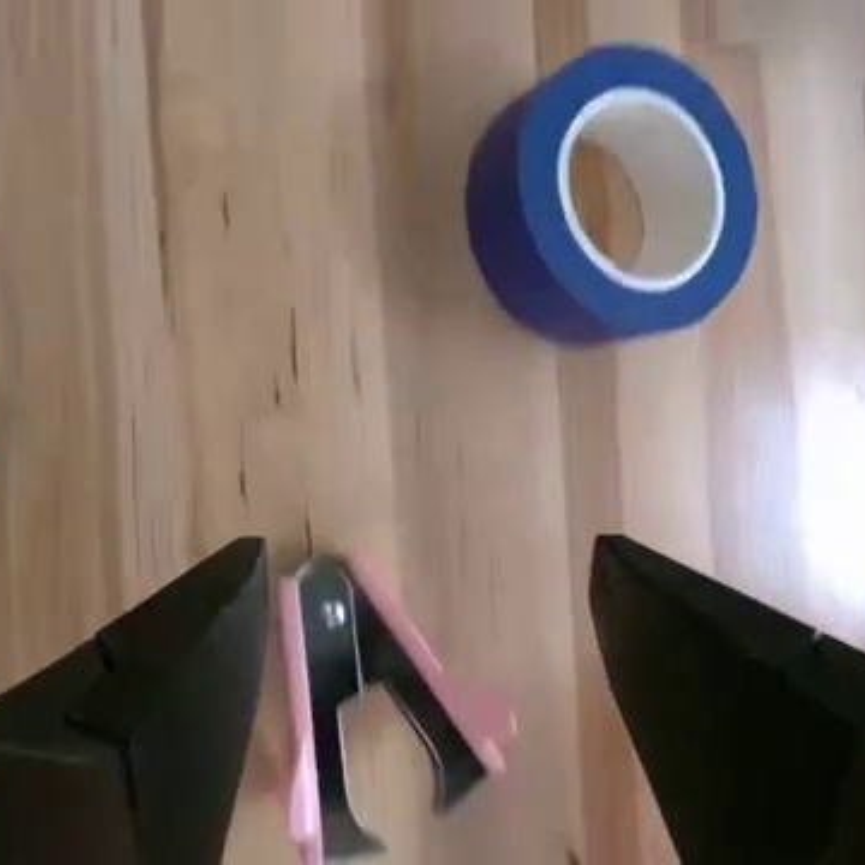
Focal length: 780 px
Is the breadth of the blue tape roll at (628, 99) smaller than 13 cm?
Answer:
Yes
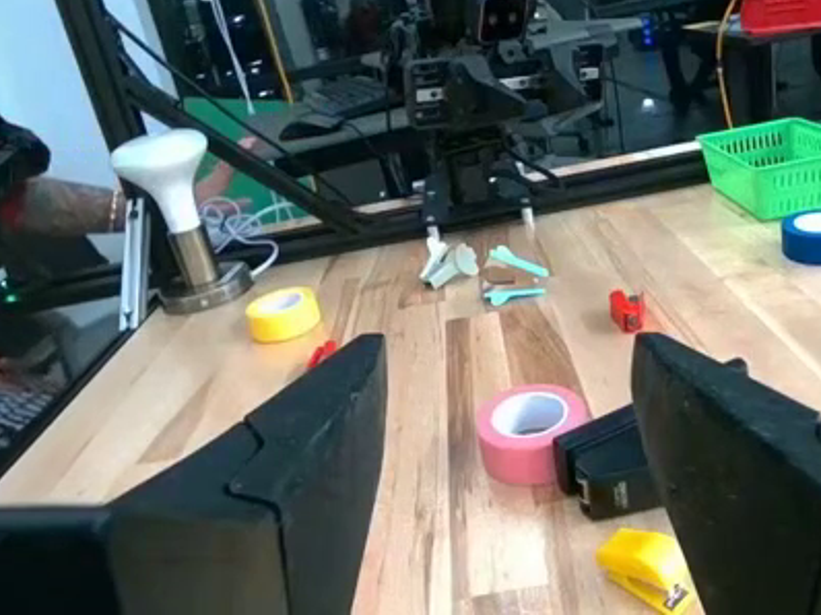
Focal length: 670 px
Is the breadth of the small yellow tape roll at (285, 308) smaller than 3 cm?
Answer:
No
